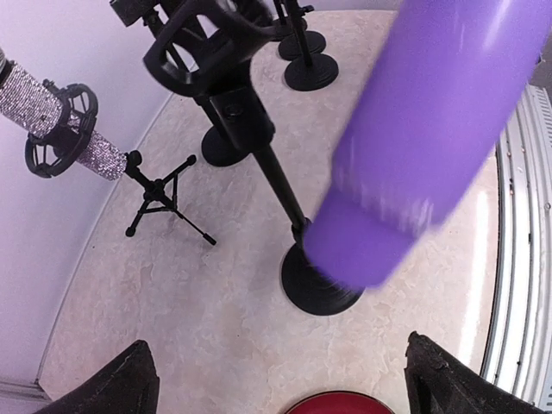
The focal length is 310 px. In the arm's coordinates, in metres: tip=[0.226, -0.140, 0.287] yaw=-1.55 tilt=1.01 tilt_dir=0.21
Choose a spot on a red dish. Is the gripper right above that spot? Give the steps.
Red dish: at (334, 401)
Spot straight below the gripper: (351, 360)
Error right in the picture: about -0.021 m
Error up in the picture: about -0.047 m
Picture right, in the arm's axes = (cos(yaw), sin(yaw)) = (cos(-1.55), sin(-1.55)) = (0.021, -1.000)
Picture up, in the arm's axes = (-sin(yaw), cos(yaw)) = (1.000, 0.021)
Move = error right * picture right + error up * picture up = -0.021 * (0.021, -1.000) + (-0.047) * (1.000, 0.021) = (-0.047, 0.020) m
Target = tip + move = (0.226, -0.140) + (-0.047, 0.020) = (0.179, -0.120) m
Distance to move = sqrt((-0.047)^2 + 0.020^2) = 0.051 m
Lined up (within 0.02 m)? 0.051 >= 0.02, so no
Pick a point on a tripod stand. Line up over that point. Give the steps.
Tripod stand: at (153, 189)
Spot straight below the gripper: (351, 360)
Error right in the picture: about -0.261 m
Error up in the picture: about 0.250 m
Picture right, in the arm's axes = (cos(yaw), sin(yaw)) = (cos(-1.55), sin(-1.55)) = (0.021, -1.000)
Picture up, in the arm's axes = (-sin(yaw), cos(yaw)) = (1.000, 0.021)
Move = error right * picture right + error up * picture up = -0.261 * (0.021, -1.000) + 0.250 * (1.000, 0.021) = (0.245, 0.266) m
Target = tip + move = (0.226, -0.140) + (0.245, 0.266) = (0.471, 0.126) m
Distance to move = sqrt(0.245^2 + 0.266^2) = 0.362 m
Lined up before moving (within 0.02 m)? 0.362 >= 0.02, so no
